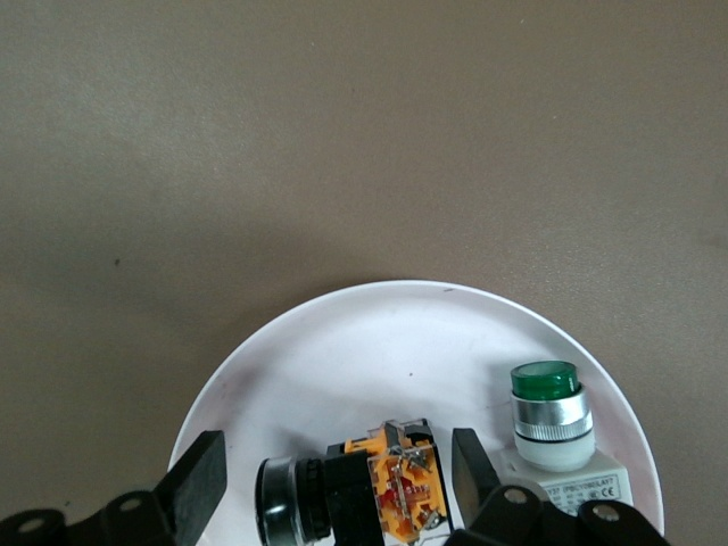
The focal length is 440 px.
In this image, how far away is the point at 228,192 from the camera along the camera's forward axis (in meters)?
0.181

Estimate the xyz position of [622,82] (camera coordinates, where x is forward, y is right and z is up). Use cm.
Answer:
(17.6, 10.3, 7.9)

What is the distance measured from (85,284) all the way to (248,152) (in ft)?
0.288

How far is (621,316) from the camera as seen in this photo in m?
0.179

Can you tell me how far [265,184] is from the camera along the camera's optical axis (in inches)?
7.10

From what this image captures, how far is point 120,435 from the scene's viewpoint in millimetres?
185

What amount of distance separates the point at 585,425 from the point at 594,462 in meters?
0.014

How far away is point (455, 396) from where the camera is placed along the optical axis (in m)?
0.179

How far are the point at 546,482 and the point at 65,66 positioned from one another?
0.246 m

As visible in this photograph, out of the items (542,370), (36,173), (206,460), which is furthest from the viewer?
(36,173)

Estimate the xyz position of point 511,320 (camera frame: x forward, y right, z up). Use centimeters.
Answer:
(16.5, 5.4, -1.6)

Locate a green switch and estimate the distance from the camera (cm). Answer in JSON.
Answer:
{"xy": [551, 423], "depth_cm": 15.2}

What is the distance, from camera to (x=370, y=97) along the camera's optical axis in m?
0.178

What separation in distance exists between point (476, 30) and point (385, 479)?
17.5 cm

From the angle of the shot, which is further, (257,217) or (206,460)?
(257,217)

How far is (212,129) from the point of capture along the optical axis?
0.590ft

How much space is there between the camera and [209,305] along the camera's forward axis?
182 millimetres

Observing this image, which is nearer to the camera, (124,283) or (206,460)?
(206,460)
